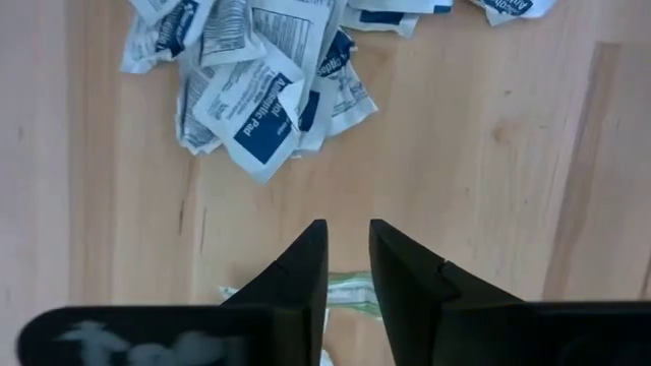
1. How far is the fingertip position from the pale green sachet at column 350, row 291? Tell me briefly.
The pale green sachet at column 350, row 291 is 2.6 inches away.
